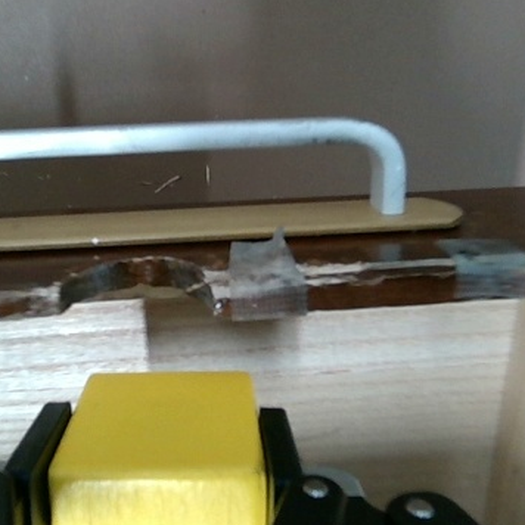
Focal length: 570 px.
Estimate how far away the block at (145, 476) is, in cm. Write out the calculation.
True size ≈ 4.6 cm
Opposite edges: (49, 476), (266, 476)
Apparent size = 266 − 49 = 217 px
Depth = focal length × true size / apparent size = 570 × 4.6 / 217 = 12.1 cm
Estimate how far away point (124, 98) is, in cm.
32.0
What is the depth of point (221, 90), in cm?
32.2
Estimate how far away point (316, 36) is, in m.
0.314
